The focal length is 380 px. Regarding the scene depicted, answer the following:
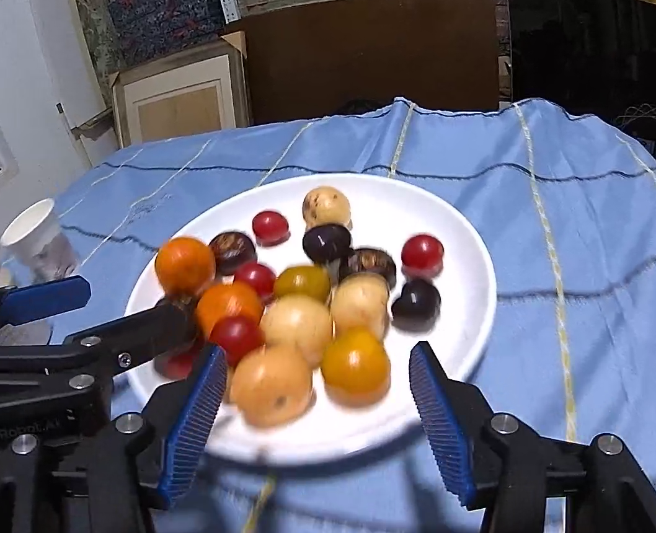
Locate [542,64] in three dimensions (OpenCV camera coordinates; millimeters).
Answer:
(617, -568, 849)

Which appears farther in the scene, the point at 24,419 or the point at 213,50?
the point at 213,50

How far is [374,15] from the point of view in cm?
97.6

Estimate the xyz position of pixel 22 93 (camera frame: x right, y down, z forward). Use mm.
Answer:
(-1119, -621, 951)

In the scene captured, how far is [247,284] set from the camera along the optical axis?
0.815 ft

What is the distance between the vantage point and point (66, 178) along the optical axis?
4.040ft

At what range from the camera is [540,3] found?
2.406 ft

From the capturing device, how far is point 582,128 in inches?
15.83

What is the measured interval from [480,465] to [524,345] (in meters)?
0.18

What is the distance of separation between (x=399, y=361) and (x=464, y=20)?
109.9 cm

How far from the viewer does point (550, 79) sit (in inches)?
34.07

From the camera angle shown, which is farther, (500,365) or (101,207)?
(101,207)

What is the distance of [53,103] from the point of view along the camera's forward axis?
1.09 metres

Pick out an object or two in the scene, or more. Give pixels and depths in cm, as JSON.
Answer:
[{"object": "yellow tomato", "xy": [355, 367], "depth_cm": 18.8}, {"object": "peach-colored round fruit", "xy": [273, 387], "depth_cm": 18.2}]

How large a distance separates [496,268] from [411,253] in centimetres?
7.3

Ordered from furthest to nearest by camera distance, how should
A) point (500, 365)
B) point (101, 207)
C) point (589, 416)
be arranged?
point (101, 207), point (500, 365), point (589, 416)

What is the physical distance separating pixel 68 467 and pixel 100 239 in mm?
414

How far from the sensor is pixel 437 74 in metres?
1.04
